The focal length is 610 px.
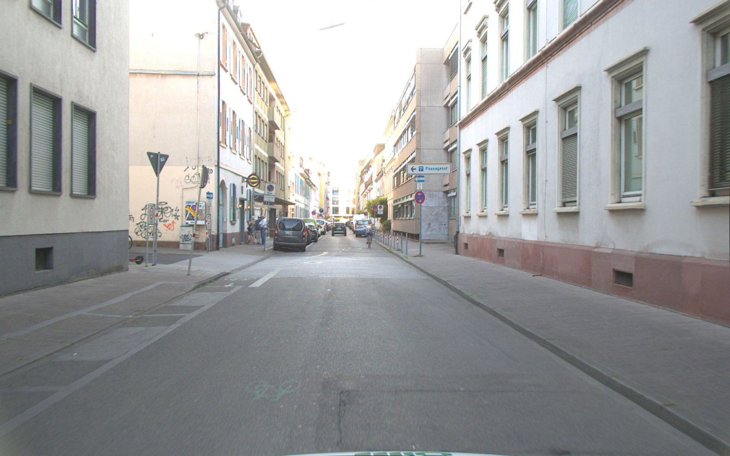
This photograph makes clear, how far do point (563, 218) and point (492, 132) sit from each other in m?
7.90

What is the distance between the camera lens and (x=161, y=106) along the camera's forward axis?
29151 mm

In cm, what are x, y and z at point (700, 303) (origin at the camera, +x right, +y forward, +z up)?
(495, 923, -113)

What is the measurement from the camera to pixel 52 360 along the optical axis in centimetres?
724

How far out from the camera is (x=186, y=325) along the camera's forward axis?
935cm

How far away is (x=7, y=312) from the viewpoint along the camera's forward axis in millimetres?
9912

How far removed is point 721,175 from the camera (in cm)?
905

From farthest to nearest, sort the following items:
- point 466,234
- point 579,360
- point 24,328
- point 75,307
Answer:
point 466,234, point 75,307, point 24,328, point 579,360

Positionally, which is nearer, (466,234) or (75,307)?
(75,307)

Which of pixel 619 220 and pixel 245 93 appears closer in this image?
pixel 619 220

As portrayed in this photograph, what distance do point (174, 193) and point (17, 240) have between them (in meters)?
18.0

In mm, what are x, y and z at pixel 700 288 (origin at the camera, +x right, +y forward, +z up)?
(4950, 9224, -918)

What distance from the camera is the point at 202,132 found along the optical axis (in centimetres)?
2923

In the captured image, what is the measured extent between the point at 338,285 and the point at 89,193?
6.51 metres

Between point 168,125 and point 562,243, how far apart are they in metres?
20.7

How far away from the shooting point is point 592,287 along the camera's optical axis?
43.0ft

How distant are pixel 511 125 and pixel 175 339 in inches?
568

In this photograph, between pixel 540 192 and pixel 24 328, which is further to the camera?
pixel 540 192

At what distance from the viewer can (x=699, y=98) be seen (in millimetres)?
9398

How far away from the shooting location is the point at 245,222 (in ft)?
123

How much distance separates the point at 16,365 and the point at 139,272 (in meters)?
10.5

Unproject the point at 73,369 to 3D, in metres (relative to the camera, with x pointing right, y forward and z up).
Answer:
(-3.22, 6.65, -1.50)

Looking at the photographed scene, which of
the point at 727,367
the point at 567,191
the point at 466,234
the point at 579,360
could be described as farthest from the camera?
the point at 466,234
